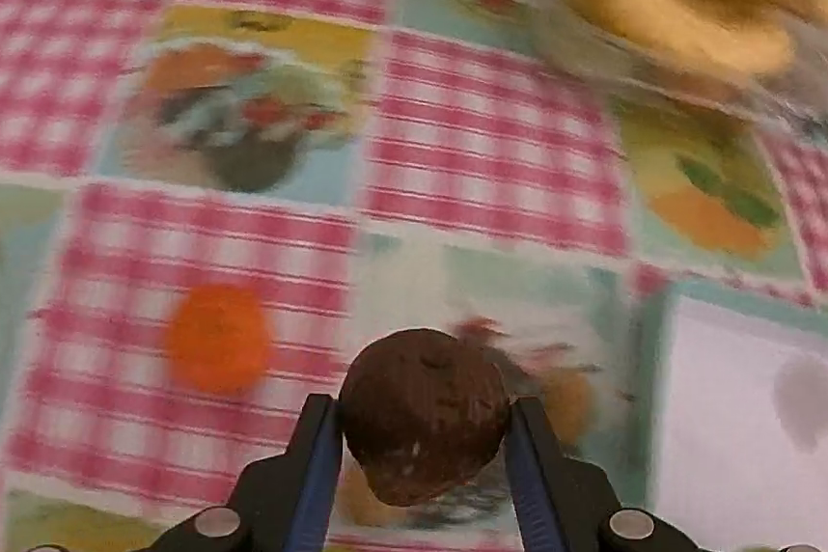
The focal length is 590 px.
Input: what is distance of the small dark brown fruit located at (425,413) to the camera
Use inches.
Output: 4.0 in from the camera.
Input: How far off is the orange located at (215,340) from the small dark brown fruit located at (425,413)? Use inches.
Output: About 4.1 in apart.
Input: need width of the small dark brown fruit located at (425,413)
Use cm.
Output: 3.2 cm wide.
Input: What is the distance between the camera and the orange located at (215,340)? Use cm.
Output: Depth: 18.3 cm.
